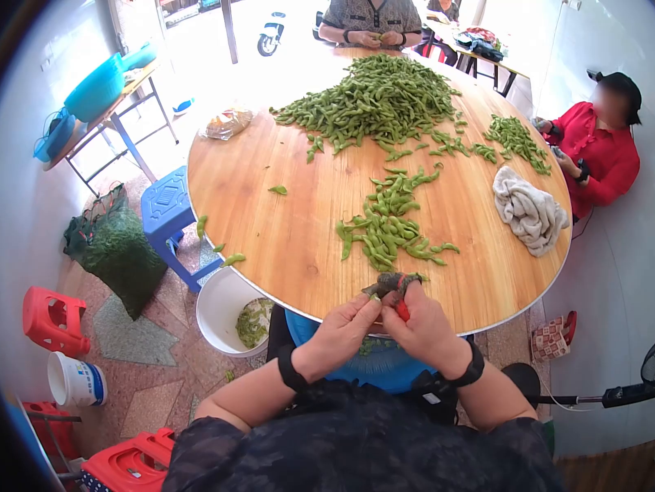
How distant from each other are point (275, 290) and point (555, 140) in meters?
1.239

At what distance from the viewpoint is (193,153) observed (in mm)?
552

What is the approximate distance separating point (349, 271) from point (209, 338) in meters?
0.610

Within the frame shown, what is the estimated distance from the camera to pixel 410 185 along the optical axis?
18.58 inches

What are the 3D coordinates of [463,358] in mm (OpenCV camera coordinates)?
(164, 140, 255)

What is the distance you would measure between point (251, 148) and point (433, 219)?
0.435m

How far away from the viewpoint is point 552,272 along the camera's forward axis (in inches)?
15.19

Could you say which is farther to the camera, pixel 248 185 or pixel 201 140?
pixel 201 140

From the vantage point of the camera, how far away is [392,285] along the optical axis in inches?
11.24

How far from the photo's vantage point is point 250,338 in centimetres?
105.9

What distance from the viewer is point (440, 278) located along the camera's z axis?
39.4cm

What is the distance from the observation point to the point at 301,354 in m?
0.287

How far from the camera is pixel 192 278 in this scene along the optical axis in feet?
3.613

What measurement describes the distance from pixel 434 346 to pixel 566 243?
0.519 m

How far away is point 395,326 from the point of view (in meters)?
0.279

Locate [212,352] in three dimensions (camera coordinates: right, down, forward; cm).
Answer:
(-57.3, 50.7, 105.1)

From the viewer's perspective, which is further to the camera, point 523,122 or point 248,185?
point 523,122

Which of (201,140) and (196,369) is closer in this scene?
(201,140)

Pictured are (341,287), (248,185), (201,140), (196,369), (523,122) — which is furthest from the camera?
(196,369)

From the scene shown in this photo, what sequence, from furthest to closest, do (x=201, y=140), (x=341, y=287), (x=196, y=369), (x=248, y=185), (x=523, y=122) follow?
(x=196, y=369) → (x=523, y=122) → (x=201, y=140) → (x=248, y=185) → (x=341, y=287)

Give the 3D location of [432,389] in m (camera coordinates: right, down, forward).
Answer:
(0.131, 0.186, 0.266)

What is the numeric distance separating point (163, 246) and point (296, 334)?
0.937 metres

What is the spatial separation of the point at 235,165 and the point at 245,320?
785 mm
